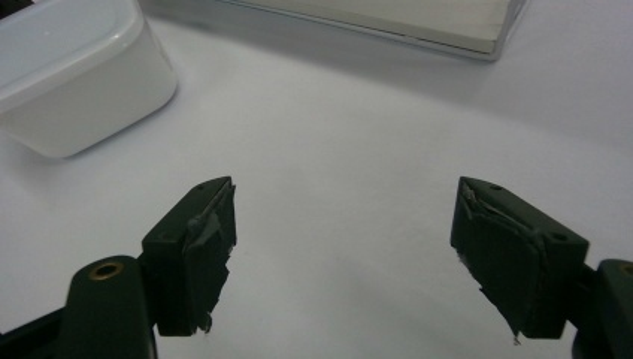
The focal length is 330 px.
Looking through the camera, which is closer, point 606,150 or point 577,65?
point 606,150

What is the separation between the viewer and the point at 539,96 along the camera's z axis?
0.643 ft

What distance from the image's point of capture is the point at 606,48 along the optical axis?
20.4 centimetres

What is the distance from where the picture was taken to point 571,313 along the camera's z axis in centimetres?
6.7

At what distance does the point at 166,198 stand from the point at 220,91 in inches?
3.70

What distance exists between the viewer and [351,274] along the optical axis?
165mm

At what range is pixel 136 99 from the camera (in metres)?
0.24

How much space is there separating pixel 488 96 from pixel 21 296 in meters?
0.31

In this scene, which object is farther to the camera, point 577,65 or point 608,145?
point 577,65

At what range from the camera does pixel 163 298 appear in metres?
0.07

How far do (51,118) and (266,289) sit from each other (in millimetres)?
192

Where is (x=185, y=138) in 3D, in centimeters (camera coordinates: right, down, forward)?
(-9.5, -3.0, 23.6)

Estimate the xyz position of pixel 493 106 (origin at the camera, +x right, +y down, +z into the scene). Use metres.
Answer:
(0.109, -0.044, 0.198)

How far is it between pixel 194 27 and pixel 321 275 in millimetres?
268

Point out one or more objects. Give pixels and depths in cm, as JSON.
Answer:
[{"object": "container", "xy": [66, 68], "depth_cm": 19.8}]

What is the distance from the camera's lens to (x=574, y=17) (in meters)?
0.22

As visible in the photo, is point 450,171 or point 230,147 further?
point 230,147

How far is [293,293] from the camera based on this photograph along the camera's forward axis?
0.543 ft
